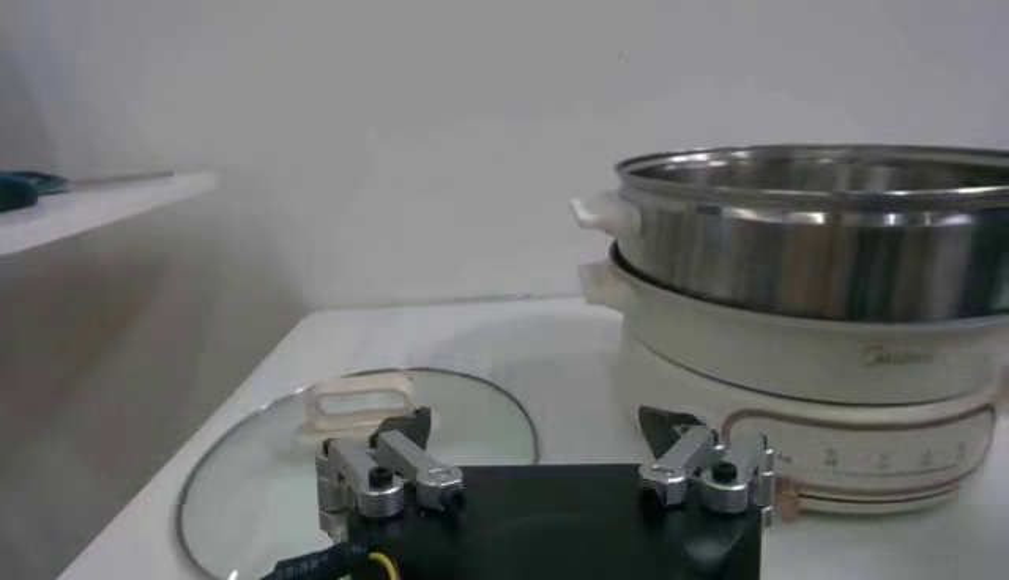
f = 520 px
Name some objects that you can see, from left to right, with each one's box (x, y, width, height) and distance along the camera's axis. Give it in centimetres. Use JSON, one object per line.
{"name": "glass pot lid", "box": [177, 369, 362, 211], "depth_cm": 38.7}
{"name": "stainless steel steamer pot", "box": [572, 145, 437, 178], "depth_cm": 26.8}
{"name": "white electric cooker", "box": [572, 147, 437, 367], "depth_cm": 28.6}

